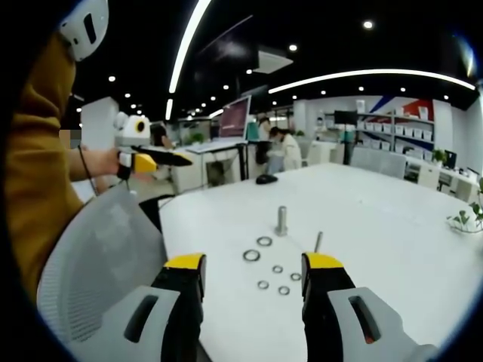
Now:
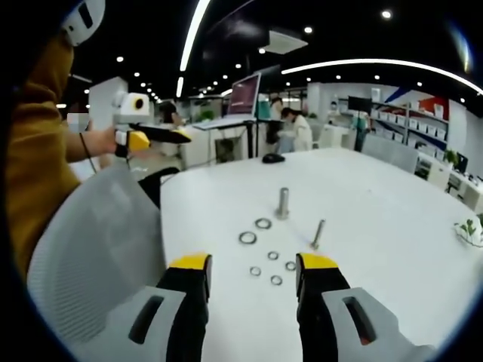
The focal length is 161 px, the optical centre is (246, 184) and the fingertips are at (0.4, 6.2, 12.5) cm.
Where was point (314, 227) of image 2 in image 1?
[313, 239]
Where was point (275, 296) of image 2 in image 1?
[281, 305]
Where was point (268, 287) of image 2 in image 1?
[275, 298]
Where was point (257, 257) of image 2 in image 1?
[263, 272]
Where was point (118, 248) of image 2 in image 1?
[122, 272]
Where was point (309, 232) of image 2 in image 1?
[308, 245]
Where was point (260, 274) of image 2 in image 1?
[268, 287]
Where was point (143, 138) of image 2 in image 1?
[150, 160]
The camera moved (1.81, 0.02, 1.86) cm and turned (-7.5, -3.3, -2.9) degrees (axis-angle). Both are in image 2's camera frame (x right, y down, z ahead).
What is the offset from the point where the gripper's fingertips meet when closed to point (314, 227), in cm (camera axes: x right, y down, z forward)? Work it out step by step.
In image 1: (313, 239)
Lens distortion: small
Without the rotation = (313, 239) rotated by (7.5, 3.3, 2.9) degrees = (319, 221)
Parallax in y = 221 − 227 = -6 px, too small to triangulate
Depth ≈ 29.4 cm
Right of the camera ≈ 13.7 cm
Down from the camera ≈ 8.6 cm
From the fingertips = (right, down, depth) − fingertips = (13.7, 8.6, 29.4) − (0.4, 6.2, 12.5) = (13.3, 2.4, 16.9) cm
Would closing now pinch that exact spot? no
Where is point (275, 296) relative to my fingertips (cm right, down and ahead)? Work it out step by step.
In image 1: (281, 305)
Lens distortion: too large to triangulate
Depth ≈ 17.3 cm
Right of the camera ≈ 3.8 cm
Down from the camera ≈ 14.8 cm
From the fingertips = (right, down, depth) − fingertips = (3.8, 14.8, 17.3) − (0.4, 6.2, 12.5) = (3.4, 8.6, 4.8) cm
Would closing now pinch that exact spot? no
